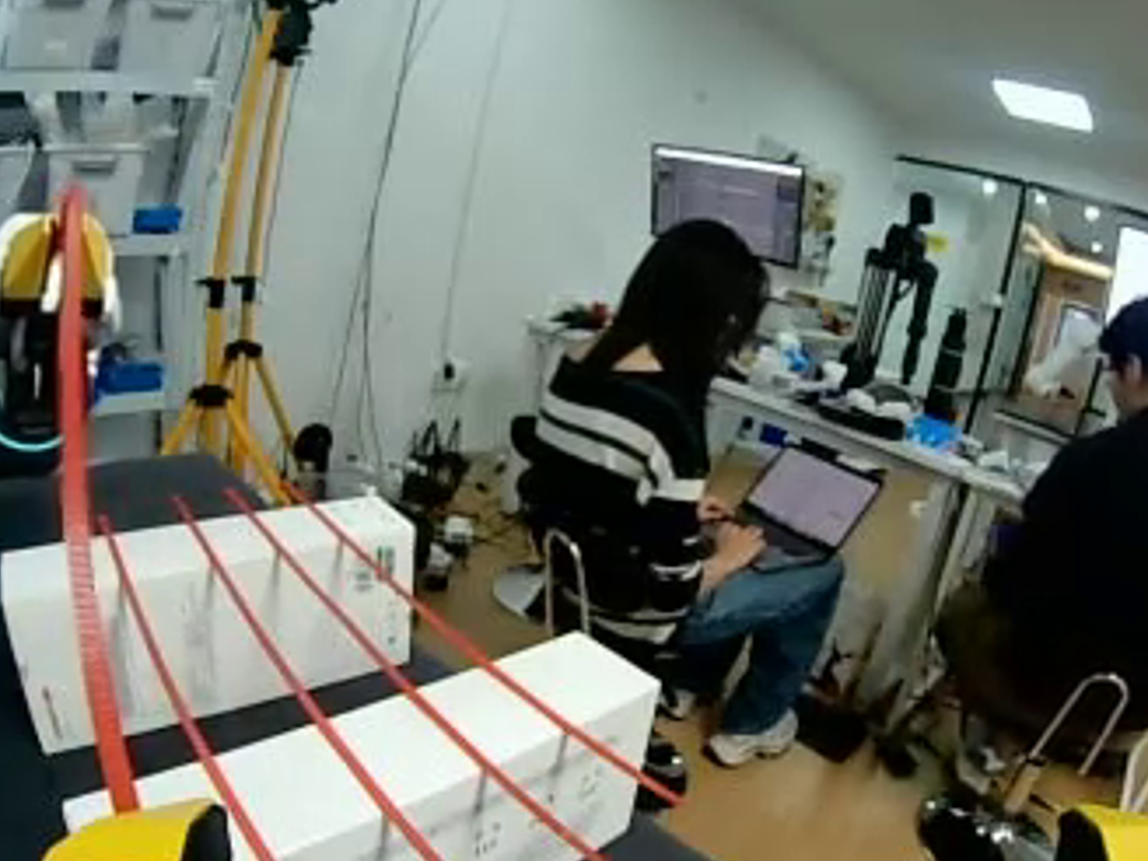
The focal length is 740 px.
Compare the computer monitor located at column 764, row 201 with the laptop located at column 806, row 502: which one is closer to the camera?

the laptop

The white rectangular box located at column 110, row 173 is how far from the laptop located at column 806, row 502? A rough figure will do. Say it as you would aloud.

one hundred eighty-two centimetres

